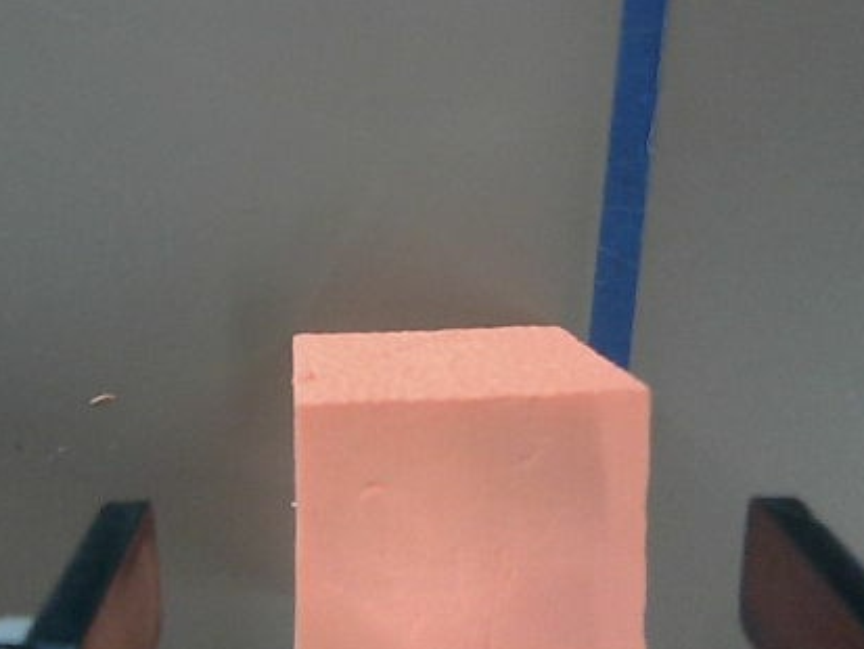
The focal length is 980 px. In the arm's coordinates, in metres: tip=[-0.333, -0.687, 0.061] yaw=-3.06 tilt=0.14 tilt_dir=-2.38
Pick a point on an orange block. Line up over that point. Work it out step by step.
Orange block: pixel (469, 549)
Going straight down, the gripper lands at: (447, 529)
Offset right in the picture ≈ 0.003 m
Offset up in the picture ≈ -0.003 m
Picture right, in the arm's axes = (cos(yaw), sin(yaw)) = (cos(-3.06), sin(-3.06)) = (-0.997, -0.082)
Picture up, in the arm's axes = (-sin(yaw), cos(yaw)) = (0.082, -0.997)
Move = offset right × picture right + offset up × picture up = 0.003 × (-0.997, -0.082) + (-0.003) × (0.082, -0.997) = (-0.003, 0.003) m
Goal = tip + move = (-0.333, -0.687) + (-0.003, 0.003) = (-0.336, -0.684) m
Distance to move = √((-0.003)² + 0.003²) = 0.004 m
Already lined up (within 0.02 m)? 0.004 < 0.02, so yes
